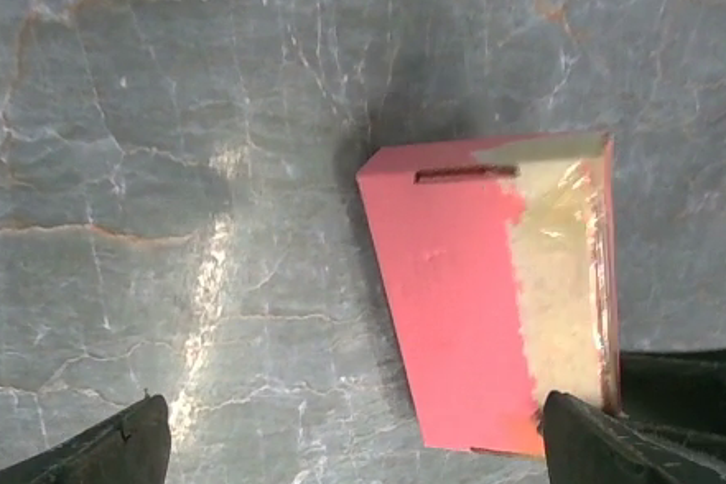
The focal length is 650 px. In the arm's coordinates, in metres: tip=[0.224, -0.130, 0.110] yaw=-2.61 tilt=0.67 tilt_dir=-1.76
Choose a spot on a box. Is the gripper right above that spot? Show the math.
Box: pixel (491, 229)
Spot straight below the gripper: (225, 291)
Offset right in the image ≈ 0.074 m
Offset up in the image ≈ 0.026 m
Image right, in the arm's axes = (cos(yaw), sin(yaw)) = (cos(-2.61), sin(-2.61)) = (-0.862, -0.507)
Image up, in the arm's axes = (-sin(yaw), cos(yaw)) = (0.507, -0.862)
Move = offset right × image right + offset up × image up = 0.074 × (-0.862, -0.507) + 0.026 × (0.507, -0.862) = (-0.051, -0.060) m
New position = tip + move = (0.224, -0.130) + (-0.051, -0.060) = (0.173, -0.190) m
Length of the move = √((-0.051)² + (-0.060)²) = 0.079 m
Lined up (within 0.02 m)? 0.079 ≥ 0.02, so no
